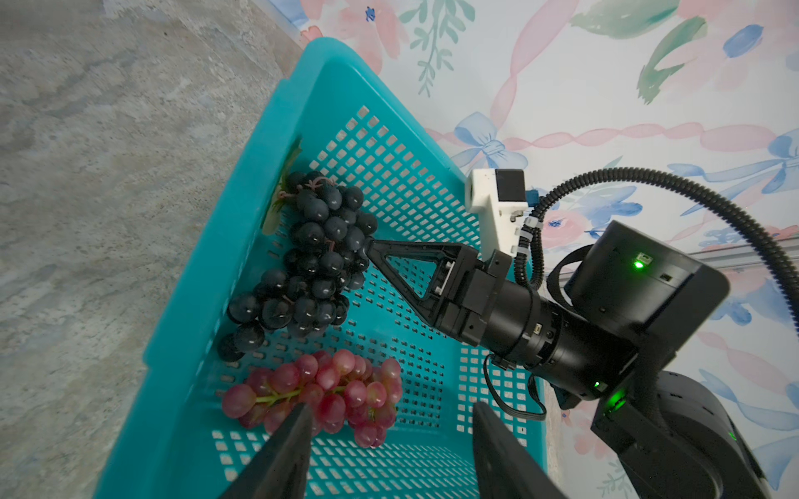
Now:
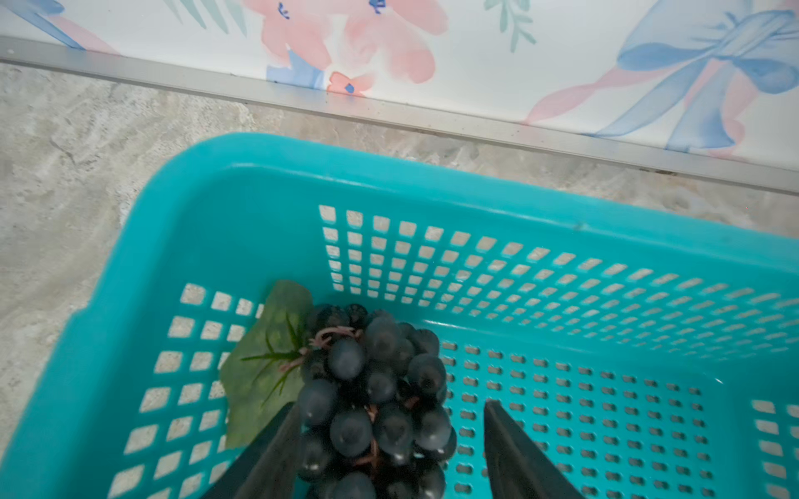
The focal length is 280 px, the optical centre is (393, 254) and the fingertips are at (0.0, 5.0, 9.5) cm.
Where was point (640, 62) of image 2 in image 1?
[461, 136]
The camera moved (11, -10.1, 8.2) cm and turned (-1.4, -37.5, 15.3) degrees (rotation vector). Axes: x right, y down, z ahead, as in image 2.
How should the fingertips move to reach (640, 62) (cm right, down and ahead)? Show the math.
Same point in image 1: (461, 136)
Lens distortion: small
With the camera's turn undone = (461, 136) rotated by (1.4, 37.5, -15.3) degrees = (674, 17)
Shift in y = 17 - 62 = -45 px
Pixels from centre = 17 - 254 = -237 px
Depth = (focal length * move down - pixels from centre * move ahead) / shift = (280 * (-10.1) - (-237) * 8.2) / (-45) = (-2828 - (-1943.4)) / (-45) = -884.6 / (-45) = 19.7 cm
Right of the camera ≈ 17.4 cm
Down from the camera ≈ -12.7 cm
Offset = (right, down, depth) - fingertips = (17.4, -12.7, 19.7) - (0.0, 5.0, 9.5) = (17.4, -17.7, 10.2) cm
If I closed now, would that point be between the fingertips? no
